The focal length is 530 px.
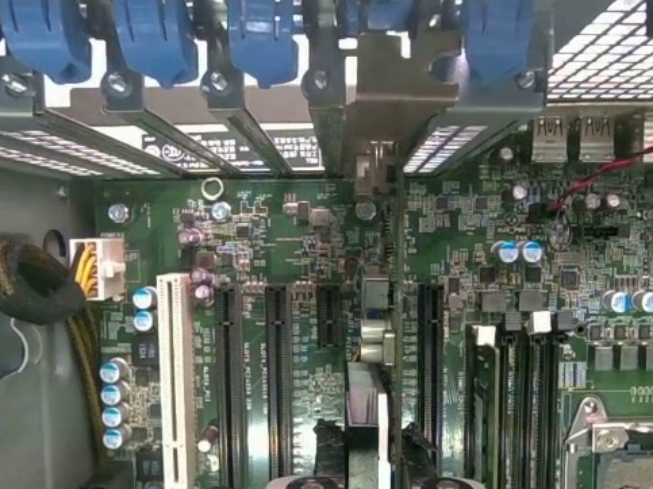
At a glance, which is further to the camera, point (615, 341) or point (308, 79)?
point (615, 341)

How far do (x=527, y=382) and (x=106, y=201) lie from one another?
18.6 cm

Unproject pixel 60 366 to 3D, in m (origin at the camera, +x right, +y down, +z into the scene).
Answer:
(-0.102, 0.047, 0.203)

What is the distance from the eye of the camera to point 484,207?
0.214m

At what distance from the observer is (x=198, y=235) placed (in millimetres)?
217

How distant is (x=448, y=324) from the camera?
8.46 inches

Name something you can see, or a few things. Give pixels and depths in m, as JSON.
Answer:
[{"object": "open CPU socket", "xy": [649, 468], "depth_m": 0.209}, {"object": "gpu", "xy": [368, 454], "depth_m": 0.128}]

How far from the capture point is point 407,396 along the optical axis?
8.40 inches

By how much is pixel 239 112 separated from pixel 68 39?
0.033 meters

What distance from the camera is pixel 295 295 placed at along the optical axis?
21.7 cm

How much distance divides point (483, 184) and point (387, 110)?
0.113m

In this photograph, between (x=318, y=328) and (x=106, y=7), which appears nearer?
(x=106, y=7)

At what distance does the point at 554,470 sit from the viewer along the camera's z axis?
0.212m

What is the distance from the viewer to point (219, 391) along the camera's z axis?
0.216 meters

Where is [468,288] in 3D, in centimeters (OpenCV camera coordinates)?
(5.8, 1.8, 21.5)

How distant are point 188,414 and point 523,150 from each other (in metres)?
0.167

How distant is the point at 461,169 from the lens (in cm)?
21.5

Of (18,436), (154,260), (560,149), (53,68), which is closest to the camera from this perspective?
(53,68)
